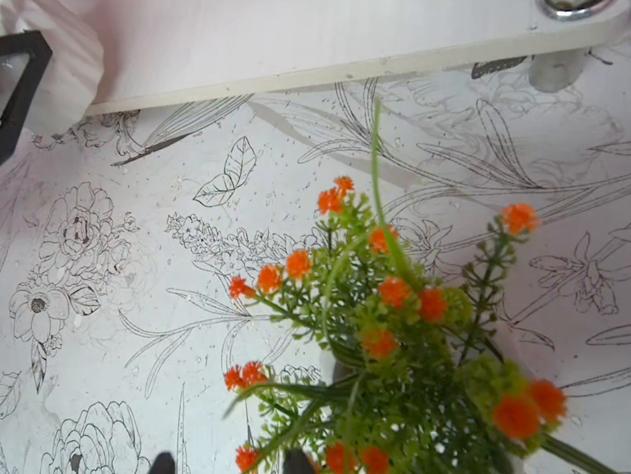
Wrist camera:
The segment joining the loose orange plant located at (407, 390) and point (504, 393) has a length of 3.5 cm.
From the look of it, point (481, 104) is 28.7 cm from the camera.
From point (202, 196) to point (551, 391) it is 28.5 cm.
The camera sees point (118, 361) at a depth of 33.1 cm.
The loose orange plant located at (407, 390) has a depth from the camera of 13.3 cm.
Taking depth into account, point (178, 115) and point (118, 361) are 21.7 cm apart.
